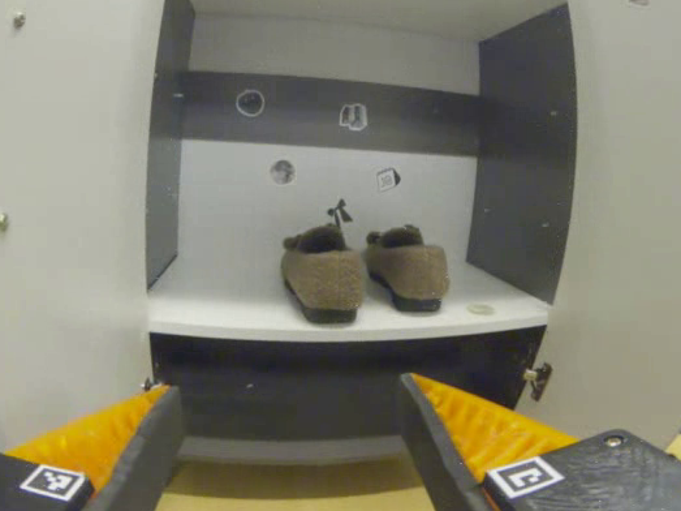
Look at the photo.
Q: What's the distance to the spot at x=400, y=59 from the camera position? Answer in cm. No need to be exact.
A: About 59 cm.
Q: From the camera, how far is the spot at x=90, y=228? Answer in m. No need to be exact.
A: About 0.24 m.
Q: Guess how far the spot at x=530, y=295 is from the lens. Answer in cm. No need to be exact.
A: About 55 cm.
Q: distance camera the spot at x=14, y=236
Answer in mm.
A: About 151 mm.
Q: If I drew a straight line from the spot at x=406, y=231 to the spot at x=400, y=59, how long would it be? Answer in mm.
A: About 315 mm.
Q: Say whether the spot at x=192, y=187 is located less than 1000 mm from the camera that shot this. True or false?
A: True.
